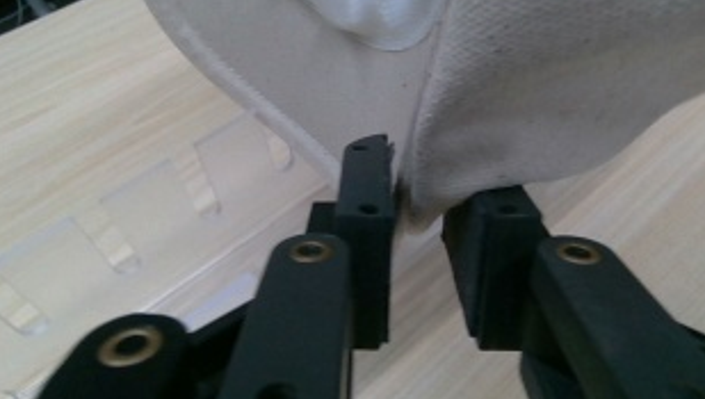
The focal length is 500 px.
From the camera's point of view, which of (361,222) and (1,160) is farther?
(1,160)

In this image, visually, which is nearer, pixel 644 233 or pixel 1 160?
pixel 644 233

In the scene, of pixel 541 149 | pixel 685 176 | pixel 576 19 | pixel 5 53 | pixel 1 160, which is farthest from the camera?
pixel 5 53

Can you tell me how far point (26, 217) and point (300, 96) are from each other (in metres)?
0.20

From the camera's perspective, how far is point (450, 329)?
0.21 metres

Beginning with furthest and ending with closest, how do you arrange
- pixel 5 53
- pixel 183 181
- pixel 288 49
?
pixel 5 53, pixel 183 181, pixel 288 49

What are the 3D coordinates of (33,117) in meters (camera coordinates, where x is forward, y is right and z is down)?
(0.318, -0.198, -0.051)

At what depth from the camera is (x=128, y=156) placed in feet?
0.94

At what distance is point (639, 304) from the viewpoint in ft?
0.21

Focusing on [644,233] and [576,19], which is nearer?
[576,19]

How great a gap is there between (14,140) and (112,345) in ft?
1.00

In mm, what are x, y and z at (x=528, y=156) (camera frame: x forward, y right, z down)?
(89, 33, -8)

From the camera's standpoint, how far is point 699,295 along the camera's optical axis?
7.78 inches

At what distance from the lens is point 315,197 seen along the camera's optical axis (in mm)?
250

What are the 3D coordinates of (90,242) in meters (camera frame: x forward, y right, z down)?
(0.188, -0.095, 0.016)

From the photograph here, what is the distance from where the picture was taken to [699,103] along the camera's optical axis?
255 millimetres

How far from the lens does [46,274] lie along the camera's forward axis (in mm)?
185

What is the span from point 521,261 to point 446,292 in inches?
5.40

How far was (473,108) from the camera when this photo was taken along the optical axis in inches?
3.10

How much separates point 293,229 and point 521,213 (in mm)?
169

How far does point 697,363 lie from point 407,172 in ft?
0.18

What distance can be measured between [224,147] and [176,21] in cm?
5.7

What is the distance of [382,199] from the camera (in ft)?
0.29
